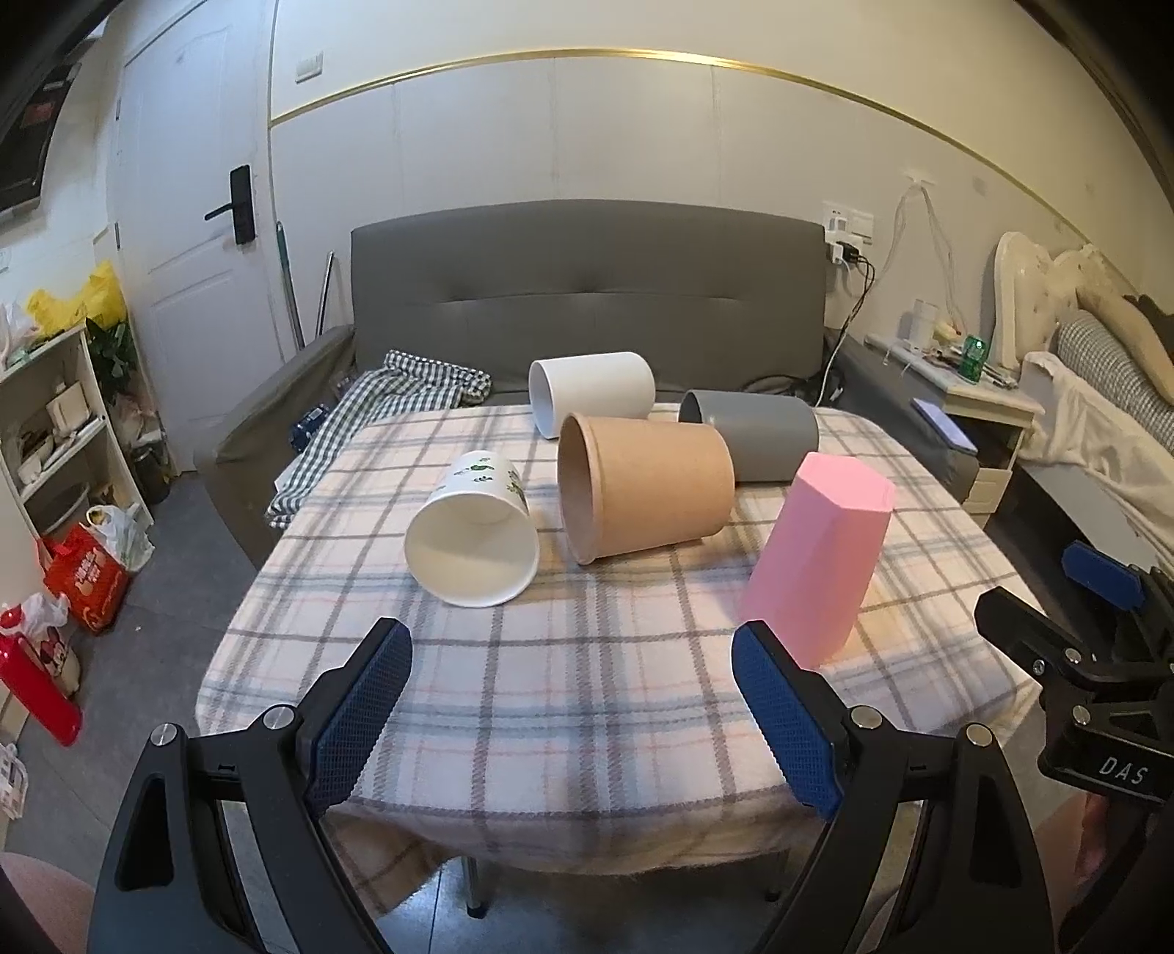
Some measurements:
**Question:** Suppose a light puff of air blows the grey cup @ (768, 432) slightly toward the camera's right. Do the grey cup @ (768, 432) and the white cup @ (470, 544) end up further apart or closer together?
**Answer:** further apart

**Question:** Imagine a barrier running down the left edge of the frame. Which would be nearer to it sideways, the grey cup @ (768, 432) or the white cup @ (470, 544)?
**Answer:** the white cup

